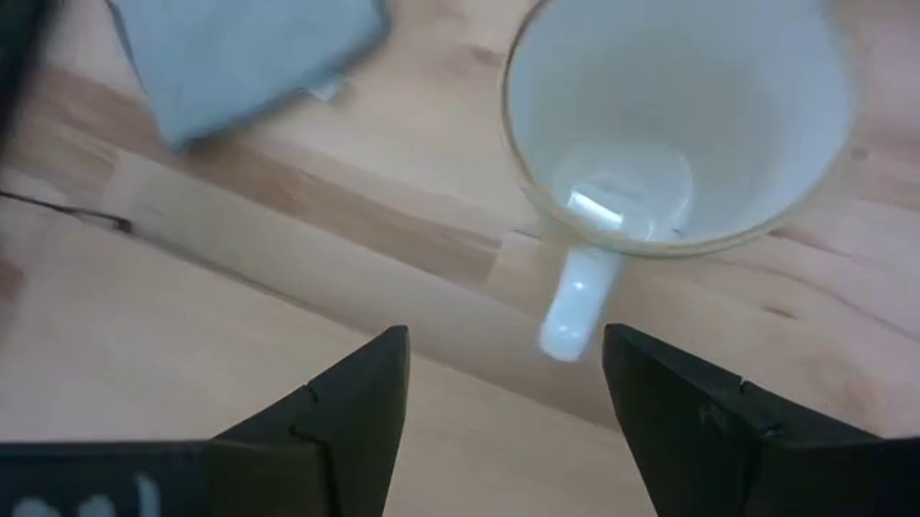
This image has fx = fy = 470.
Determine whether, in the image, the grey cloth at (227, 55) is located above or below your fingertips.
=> above
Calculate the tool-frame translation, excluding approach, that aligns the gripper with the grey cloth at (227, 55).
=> 15.7 cm left; 7.5 cm up
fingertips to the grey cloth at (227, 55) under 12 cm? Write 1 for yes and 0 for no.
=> 0
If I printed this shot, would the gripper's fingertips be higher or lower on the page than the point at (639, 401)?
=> higher
